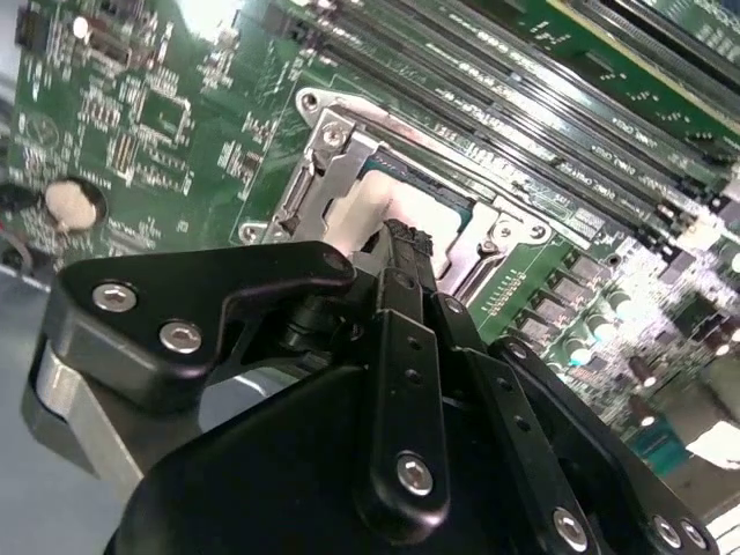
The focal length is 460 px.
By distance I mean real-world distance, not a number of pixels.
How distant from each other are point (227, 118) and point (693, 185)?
16.0cm

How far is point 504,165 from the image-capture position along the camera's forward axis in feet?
0.519

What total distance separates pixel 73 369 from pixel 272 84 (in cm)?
11.7

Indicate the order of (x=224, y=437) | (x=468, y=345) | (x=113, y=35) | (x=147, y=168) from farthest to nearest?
1. (x=147, y=168)
2. (x=113, y=35)
3. (x=468, y=345)
4. (x=224, y=437)

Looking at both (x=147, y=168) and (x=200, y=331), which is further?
(x=147, y=168)

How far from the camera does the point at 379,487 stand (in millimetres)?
59

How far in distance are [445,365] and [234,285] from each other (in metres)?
0.051

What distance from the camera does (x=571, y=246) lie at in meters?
0.171

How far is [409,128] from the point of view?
0.508ft

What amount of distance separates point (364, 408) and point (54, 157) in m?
0.168

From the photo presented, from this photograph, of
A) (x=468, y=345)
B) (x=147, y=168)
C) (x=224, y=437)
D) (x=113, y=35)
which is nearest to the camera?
(x=224, y=437)

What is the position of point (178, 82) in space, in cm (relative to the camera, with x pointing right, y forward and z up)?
(-6.5, 15.7, 6.6)

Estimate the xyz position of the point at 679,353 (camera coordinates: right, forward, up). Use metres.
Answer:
(0.129, 0.188, -0.032)

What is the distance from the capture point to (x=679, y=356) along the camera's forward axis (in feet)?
0.619

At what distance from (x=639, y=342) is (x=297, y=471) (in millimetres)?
174

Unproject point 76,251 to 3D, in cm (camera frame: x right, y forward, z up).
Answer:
(-12.3, 19.2, 1.0)

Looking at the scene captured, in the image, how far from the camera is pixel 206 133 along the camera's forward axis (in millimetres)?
164

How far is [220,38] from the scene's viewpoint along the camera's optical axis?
14.9 centimetres

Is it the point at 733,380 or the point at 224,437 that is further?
the point at 733,380

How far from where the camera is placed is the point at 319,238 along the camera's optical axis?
0.558ft

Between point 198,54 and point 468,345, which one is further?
point 198,54

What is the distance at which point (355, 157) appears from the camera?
0.512ft

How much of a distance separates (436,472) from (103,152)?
0.555ft
